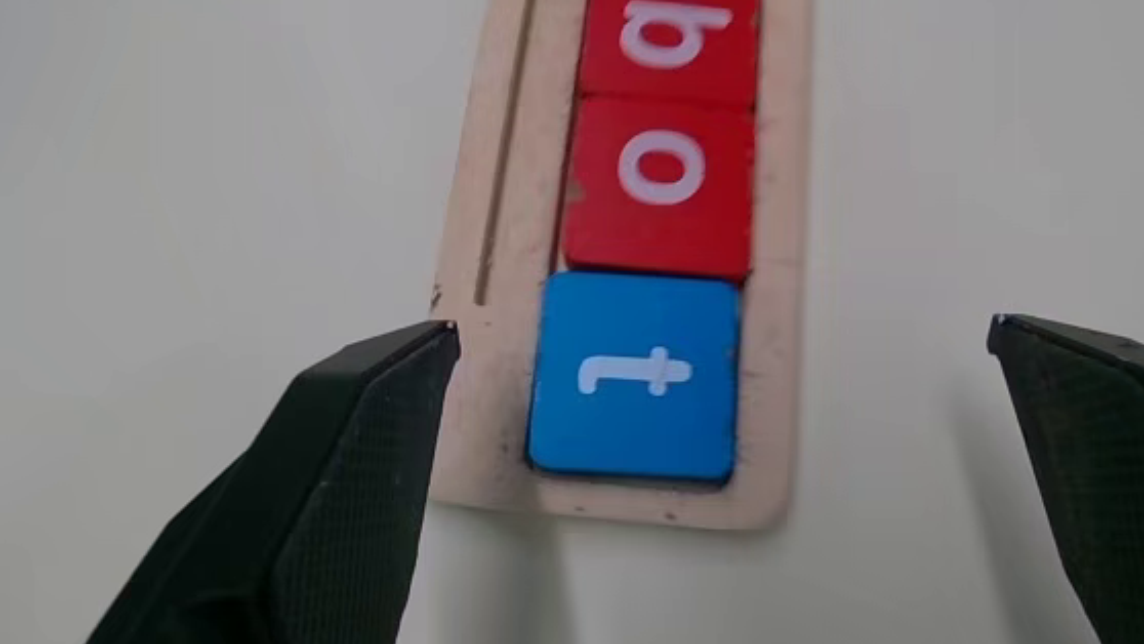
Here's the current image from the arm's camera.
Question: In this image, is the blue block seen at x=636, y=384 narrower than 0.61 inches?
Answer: no

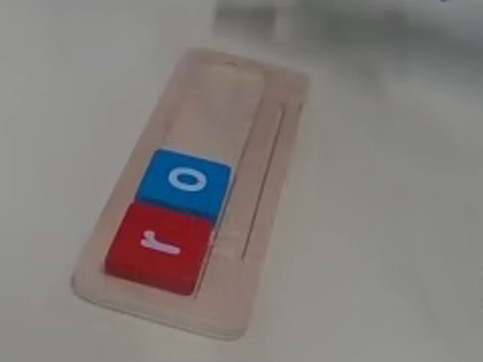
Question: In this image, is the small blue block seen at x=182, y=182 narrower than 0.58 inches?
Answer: no

